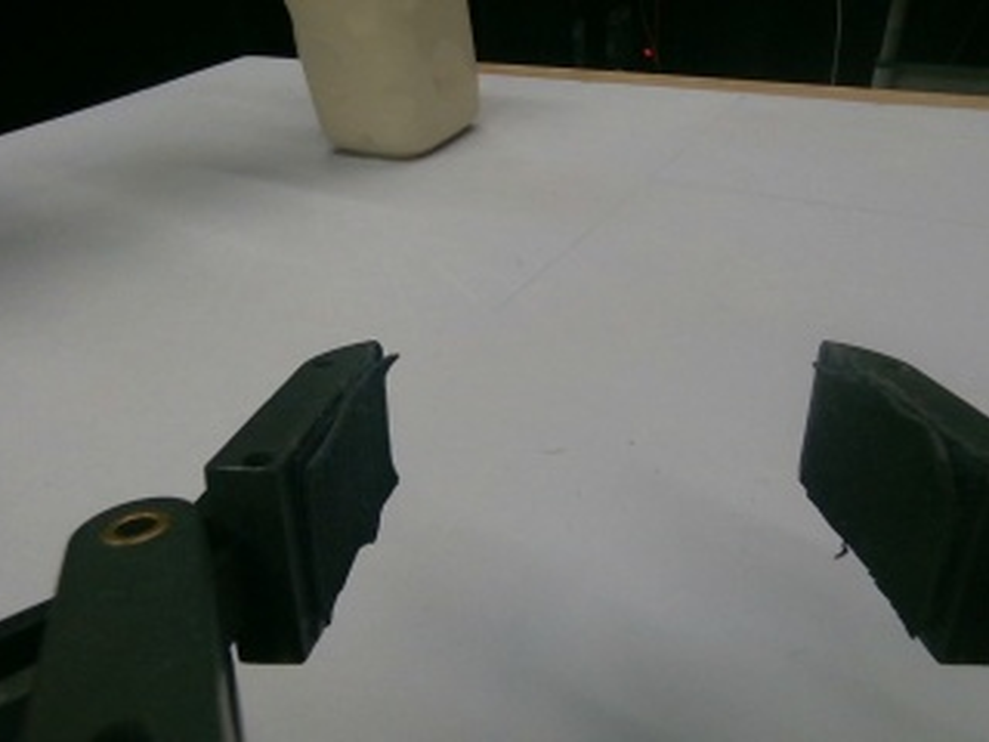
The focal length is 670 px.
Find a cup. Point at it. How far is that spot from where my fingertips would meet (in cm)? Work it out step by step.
Where the fingertips would meet: at (596, 410), depth ≈ 11.2 cm
Cup: at (387, 78), depth ≈ 35.4 cm
Ahead = object depth - fingertip depth = 35.4 - 11.2 = 24.2 cm
Right of the fingertips ≈ -9.1 cm
Down from the fingertips ≈ -16.1 cm
Distance = √(ahead² + right² + down²) = √(24.2² + (-9.1)² + (-16.1)²) = 30.5 cm
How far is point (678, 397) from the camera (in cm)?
20.3
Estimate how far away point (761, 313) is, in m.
0.234
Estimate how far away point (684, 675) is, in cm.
13.5
